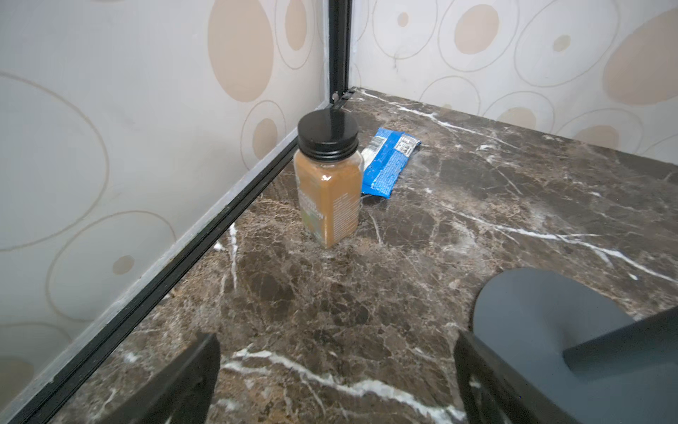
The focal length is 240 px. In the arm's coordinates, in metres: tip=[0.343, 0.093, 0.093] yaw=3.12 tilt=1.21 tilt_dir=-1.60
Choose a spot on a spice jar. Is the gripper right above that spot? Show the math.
Spice jar: at (328, 190)
Spot straight below the gripper: (332, 385)
Offset right in the image ~ -0.006 m
Offset up in the image ~ 0.098 m
Image right, in the arm's axes = (cos(yaw), sin(yaw)) = (cos(3.12), sin(3.12)) = (-1.000, 0.022)
Image up, in the arm's axes = (-sin(yaw), cos(yaw)) = (-0.022, -1.000)
Move = offset right * image right + offset up * image up = -0.006 * (-1.000, 0.022) + 0.098 * (-0.022, -1.000) = (0.004, -0.098) m
Target = tip + move = (0.343, 0.093) + (0.004, -0.098) = (0.347, -0.005) m
Distance to move = sqrt(0.004**2 + (-0.098)**2) = 0.098 m
Lined up (within 0.02 m)? 0.098 >= 0.02, so no
